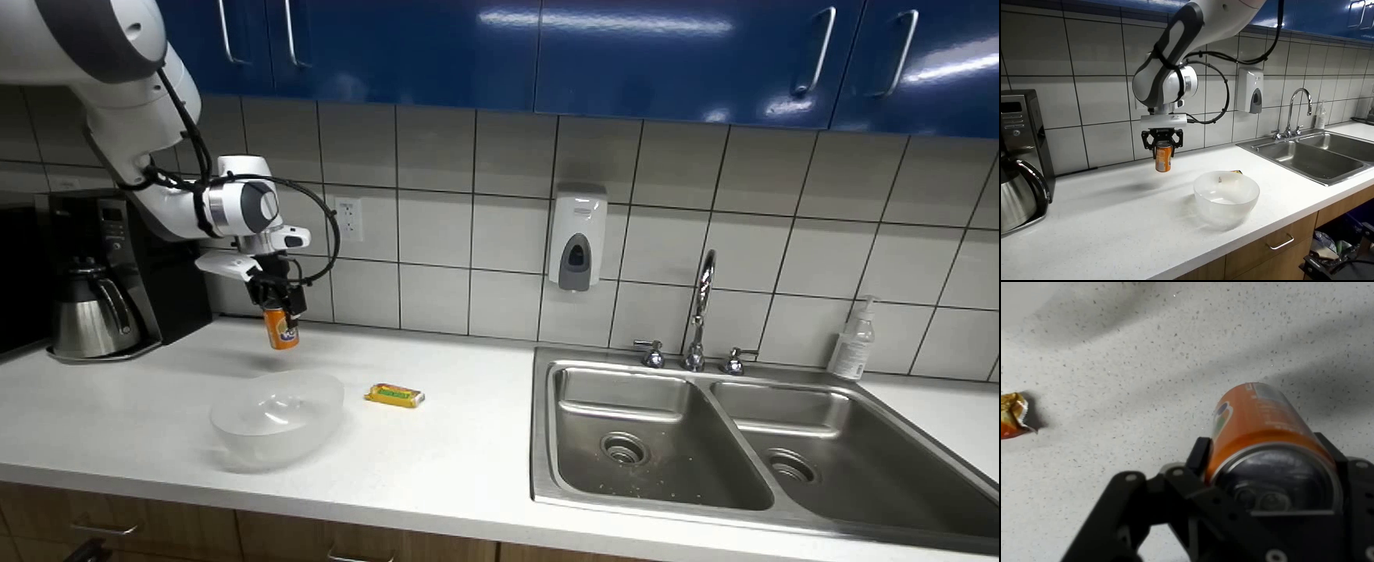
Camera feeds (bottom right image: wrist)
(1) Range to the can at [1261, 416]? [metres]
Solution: 0.13
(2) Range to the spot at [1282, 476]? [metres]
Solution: 0.12
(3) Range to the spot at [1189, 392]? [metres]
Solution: 0.29
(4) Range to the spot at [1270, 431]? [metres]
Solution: 0.12
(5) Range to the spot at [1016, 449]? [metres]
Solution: 0.33
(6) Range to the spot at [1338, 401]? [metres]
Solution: 0.28
